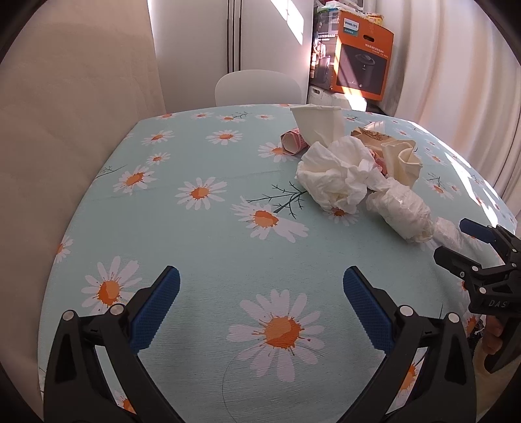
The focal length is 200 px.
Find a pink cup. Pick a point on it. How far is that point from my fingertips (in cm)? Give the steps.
Where the fingertips would meet: at (259, 263), depth ≈ 13.1 cm
Pink cup: at (293, 143), depth ≈ 25.3 cm
Forward = object depth - fingertip depth = 25.3 - 13.1 = 12.2 cm
Right of the fingertips ≈ 4.5 cm
Down from the fingertips ≈ -12.5 cm
Distance = √(forward² + right² + down²) = √(12.2² + 4.5² + (-12.5)²) = 18.0 cm
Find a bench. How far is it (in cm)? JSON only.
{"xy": [202, 247], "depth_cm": 15.5}
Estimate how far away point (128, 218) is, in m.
0.173
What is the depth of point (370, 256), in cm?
15.1
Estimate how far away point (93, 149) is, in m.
0.229
